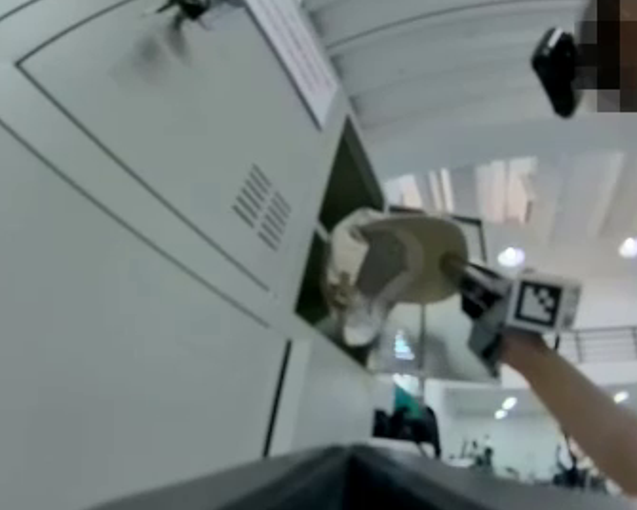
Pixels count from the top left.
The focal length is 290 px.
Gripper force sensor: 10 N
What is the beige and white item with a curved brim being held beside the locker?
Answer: A cap
Estimate the camera's range to the spot at <400, 261>. Measure in feet.
Answer: 1.5
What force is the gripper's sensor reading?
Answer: The gripper's force sensor reads 10 N.
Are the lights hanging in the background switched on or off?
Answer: The lights in the background are switched on.
What's the depth of point <362, 130> in this frame (feet)?
Answer: 5.7
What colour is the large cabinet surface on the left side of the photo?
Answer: White or light grey
Point <455, 61> is how far from the camera (feet)?
Answer: 4.2
